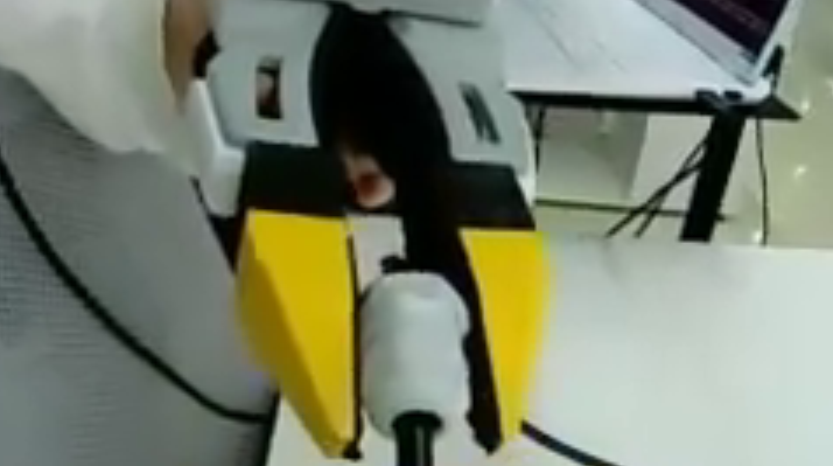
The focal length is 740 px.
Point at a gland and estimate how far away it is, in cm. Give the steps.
Position in the image: (414, 331)
Endpoints: (363, 355), (464, 351)
Span in the image = sqrt((464 - 363)^2 + (355 - 351)^2) = 101 px
Physical span ≈ 1.8 cm
Distance = focal length * physical span / span in the image = 740 * 1.8 / 101 = 13.2 cm
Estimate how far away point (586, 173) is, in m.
2.292
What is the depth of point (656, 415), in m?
0.422
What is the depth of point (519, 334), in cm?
14.4
